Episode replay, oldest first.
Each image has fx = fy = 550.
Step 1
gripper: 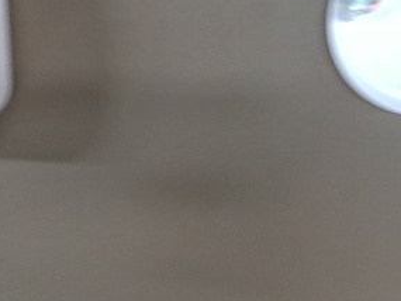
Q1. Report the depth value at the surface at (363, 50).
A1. Maybe 53.3 cm.

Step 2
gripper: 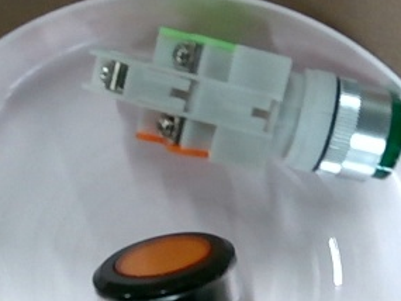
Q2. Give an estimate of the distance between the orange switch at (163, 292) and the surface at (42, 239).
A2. I get 7.4 cm.

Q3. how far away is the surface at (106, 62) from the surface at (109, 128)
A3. About 3.8 cm.

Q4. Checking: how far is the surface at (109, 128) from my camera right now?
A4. Looks like 17.0 cm.

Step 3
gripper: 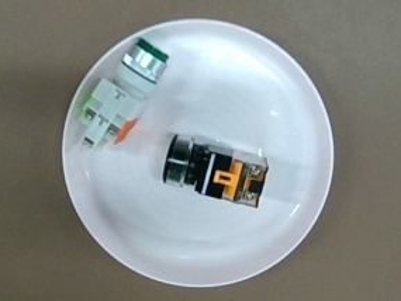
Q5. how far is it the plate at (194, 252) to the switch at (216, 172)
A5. Approximately 7.6 cm.

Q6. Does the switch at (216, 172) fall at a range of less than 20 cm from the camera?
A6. Nope

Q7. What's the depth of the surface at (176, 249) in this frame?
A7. Estimated at 39.7 cm.

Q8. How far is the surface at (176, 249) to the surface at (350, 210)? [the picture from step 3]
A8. About 12.8 cm apart.

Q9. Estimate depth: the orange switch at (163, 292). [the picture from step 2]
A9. Estimated at 11.9 cm.

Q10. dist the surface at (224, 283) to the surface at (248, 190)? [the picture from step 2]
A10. 5.1 cm or so.

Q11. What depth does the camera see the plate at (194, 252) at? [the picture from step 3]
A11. The camera is 39.7 cm from the plate at (194, 252).

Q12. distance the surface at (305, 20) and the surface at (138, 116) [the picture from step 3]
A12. About 13.1 cm apart.

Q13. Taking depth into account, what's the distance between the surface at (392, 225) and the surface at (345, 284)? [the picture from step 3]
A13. roughly 5.5 cm

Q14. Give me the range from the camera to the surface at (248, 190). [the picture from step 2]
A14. The surface at (248, 190) sits about 17.2 cm away.

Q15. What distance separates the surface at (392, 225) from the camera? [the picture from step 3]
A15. Somewhere near 38.5 cm.

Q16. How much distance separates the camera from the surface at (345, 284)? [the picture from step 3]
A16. I'd estimate 39.5 cm.

